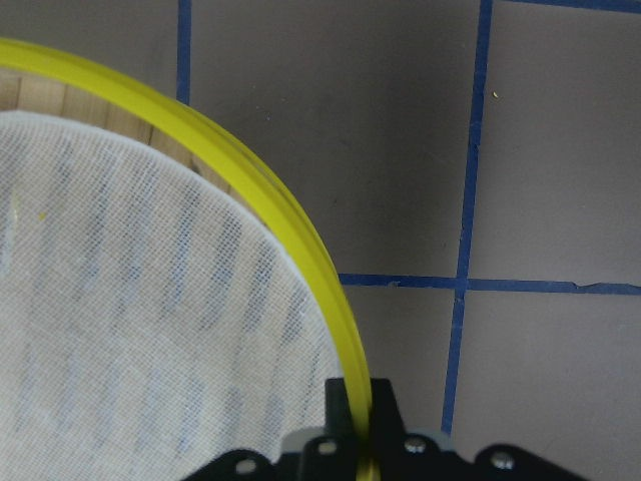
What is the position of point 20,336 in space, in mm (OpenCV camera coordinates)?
(-104, 33, 159)

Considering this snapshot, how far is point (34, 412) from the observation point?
0.165 meters

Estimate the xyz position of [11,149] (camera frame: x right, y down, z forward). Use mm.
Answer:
(-97, -28, 144)

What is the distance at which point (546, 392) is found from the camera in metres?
0.421

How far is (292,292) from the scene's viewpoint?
0.511 feet

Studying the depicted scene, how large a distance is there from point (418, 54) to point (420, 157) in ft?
0.266

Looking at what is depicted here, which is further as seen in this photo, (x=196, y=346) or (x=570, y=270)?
(x=570, y=270)

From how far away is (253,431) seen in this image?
0.547 feet

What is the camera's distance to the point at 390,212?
38.7cm

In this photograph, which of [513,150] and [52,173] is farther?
[513,150]

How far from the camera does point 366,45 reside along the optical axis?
36.7 cm

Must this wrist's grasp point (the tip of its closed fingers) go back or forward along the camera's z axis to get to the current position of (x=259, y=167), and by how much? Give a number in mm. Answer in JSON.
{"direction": "back", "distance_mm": 29}

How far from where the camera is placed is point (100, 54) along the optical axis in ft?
1.161

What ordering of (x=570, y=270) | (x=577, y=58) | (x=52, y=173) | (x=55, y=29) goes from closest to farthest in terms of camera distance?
(x=52, y=173) < (x=55, y=29) < (x=577, y=58) < (x=570, y=270)

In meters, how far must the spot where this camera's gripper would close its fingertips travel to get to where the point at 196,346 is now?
0.059

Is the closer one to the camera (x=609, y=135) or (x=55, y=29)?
(x=55, y=29)

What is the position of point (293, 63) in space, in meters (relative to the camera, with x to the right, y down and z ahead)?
(-0.022, -0.138, 0.365)

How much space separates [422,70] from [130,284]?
0.299 metres

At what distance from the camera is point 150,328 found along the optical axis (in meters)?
0.161

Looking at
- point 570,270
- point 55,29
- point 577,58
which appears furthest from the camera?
point 570,270

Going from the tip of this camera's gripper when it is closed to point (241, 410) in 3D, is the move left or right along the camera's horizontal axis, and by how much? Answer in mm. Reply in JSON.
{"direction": "left", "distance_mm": 40}

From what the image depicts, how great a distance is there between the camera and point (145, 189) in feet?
0.490

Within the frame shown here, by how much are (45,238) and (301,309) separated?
0.088m

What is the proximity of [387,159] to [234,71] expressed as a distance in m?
0.139

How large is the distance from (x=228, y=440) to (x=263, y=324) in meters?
0.046

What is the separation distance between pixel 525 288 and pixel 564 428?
141 millimetres

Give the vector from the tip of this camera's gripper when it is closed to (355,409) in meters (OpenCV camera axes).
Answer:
(-0.002, -0.009, -0.025)
